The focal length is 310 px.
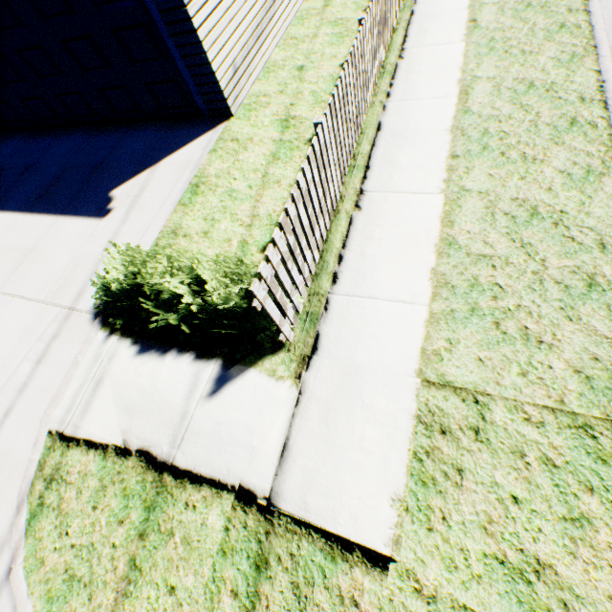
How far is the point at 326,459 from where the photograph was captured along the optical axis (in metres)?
2.98

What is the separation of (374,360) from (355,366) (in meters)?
0.22

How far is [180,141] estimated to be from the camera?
672 cm

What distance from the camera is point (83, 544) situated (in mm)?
3121

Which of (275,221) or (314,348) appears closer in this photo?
(314,348)

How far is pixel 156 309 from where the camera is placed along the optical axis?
147 inches

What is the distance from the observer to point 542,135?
14.0ft

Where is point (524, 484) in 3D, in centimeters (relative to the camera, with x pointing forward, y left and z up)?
(254, -181, -148)

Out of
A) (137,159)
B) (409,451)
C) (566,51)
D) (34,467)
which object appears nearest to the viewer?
(409,451)

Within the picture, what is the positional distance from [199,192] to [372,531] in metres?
5.66

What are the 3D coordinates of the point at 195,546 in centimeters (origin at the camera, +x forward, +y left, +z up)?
(288, 104, -226)

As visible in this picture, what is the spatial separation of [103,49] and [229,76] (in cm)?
257

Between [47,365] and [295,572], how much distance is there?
4.36 meters

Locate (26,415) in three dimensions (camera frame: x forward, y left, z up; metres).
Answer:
(4.11, 3.75, -1.47)

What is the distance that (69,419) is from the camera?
387 cm

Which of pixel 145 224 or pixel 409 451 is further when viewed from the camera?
pixel 145 224

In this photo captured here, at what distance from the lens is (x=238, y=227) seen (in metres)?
4.98

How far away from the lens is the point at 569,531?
2.35m

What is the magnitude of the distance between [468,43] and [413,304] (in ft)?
18.7

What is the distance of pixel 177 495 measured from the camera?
3.13 metres

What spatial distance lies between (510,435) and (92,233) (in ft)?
23.4

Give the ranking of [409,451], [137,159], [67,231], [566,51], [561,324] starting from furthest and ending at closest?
1. [137,159]
2. [67,231]
3. [566,51]
4. [561,324]
5. [409,451]
